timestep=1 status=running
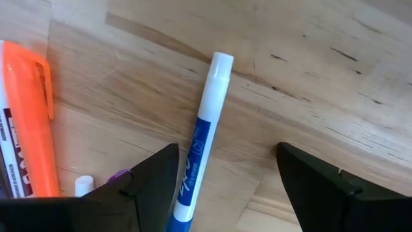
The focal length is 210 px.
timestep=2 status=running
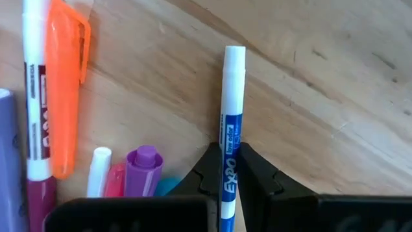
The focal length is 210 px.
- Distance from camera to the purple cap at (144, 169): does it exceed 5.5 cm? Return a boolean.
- True
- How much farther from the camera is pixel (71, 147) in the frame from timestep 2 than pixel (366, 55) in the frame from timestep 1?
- 2.1 cm.
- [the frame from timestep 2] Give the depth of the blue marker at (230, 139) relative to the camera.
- Approx. 9.1 cm.
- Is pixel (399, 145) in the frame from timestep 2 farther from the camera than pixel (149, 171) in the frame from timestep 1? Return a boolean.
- True
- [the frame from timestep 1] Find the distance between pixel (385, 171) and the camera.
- Approx. 10.5 cm.
